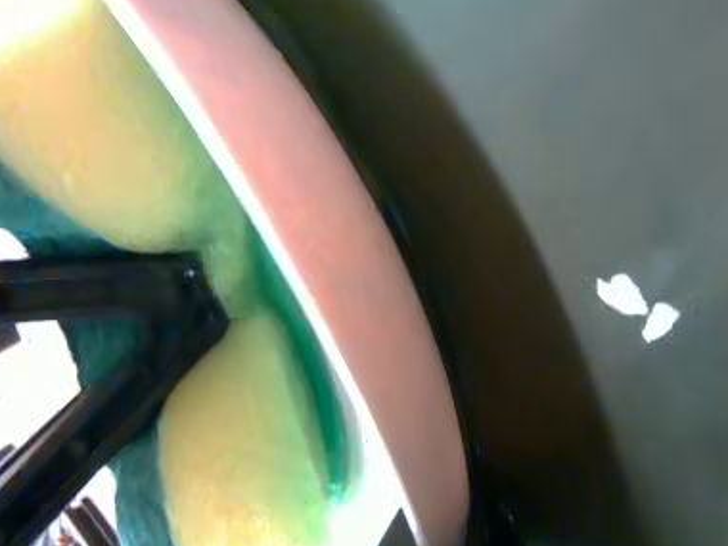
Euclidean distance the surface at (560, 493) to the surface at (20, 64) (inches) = 3.8
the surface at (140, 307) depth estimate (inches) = 4.0
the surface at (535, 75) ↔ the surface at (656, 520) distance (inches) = 2.1
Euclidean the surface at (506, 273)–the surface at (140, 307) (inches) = 2.3
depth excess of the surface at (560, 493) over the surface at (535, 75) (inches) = 0.8
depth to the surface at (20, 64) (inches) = 3.7
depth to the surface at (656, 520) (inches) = 2.7
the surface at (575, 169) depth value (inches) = 2.4
